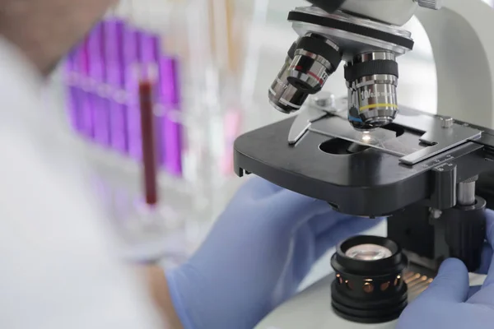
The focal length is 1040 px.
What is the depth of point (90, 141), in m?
0.95
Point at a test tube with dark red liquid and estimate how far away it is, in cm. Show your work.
Pixel: (149, 141)
Endpoints: (146, 76), (152, 205)
Size in pixels = √((152 - 146)² + (205 - 76)²) = 129 px
Real size ≈ 10.5 cm
Depth = focal length · real size / size in pixels = 1040 · 10.5 / 129 = 84.7 cm
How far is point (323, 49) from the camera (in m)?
0.45
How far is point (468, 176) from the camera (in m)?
0.47
